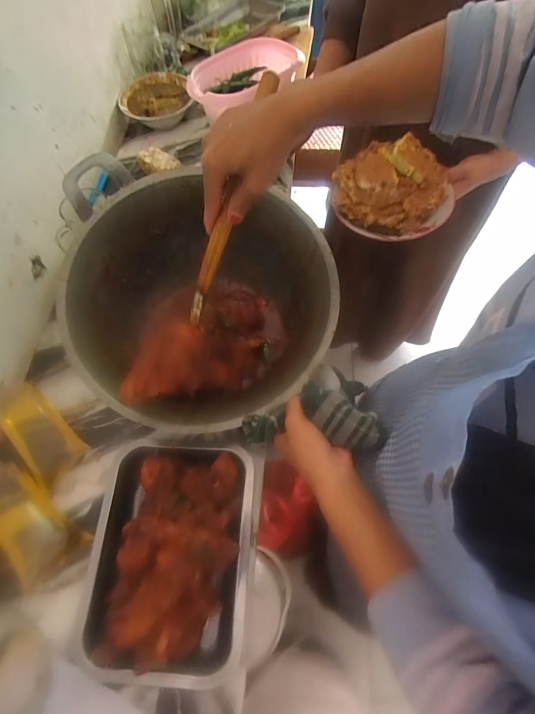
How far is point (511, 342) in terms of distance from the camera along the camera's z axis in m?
0.242

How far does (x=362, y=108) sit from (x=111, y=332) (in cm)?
41.1

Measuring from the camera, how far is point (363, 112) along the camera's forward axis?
0.360 metres

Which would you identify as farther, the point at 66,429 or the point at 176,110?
the point at 176,110

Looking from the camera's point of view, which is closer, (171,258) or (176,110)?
(171,258)

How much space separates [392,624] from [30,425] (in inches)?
20.06

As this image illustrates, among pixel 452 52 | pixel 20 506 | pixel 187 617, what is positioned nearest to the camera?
pixel 452 52

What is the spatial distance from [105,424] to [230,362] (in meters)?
0.201

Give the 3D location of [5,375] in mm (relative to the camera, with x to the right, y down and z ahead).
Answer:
(-381, 27, 575)

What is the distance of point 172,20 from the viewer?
1.005 meters

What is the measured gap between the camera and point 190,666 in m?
0.417

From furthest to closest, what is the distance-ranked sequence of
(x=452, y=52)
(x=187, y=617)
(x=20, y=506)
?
1. (x=20, y=506)
2. (x=187, y=617)
3. (x=452, y=52)

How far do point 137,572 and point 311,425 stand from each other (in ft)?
0.826

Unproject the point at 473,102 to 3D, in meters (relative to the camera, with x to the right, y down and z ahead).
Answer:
(0.180, -0.222, 0.345)

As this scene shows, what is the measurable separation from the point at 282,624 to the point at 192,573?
0.624 meters

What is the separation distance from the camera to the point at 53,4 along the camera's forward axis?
627mm

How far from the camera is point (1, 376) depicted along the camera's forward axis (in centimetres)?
57.1

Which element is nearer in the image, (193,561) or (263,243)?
(193,561)

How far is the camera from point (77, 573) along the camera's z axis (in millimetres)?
485

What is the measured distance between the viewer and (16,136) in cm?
57.6

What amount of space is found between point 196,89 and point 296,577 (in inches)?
47.56

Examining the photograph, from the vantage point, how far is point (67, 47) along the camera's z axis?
668mm

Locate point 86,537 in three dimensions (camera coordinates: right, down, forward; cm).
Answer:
(-23.2, 23.2, 50.8)
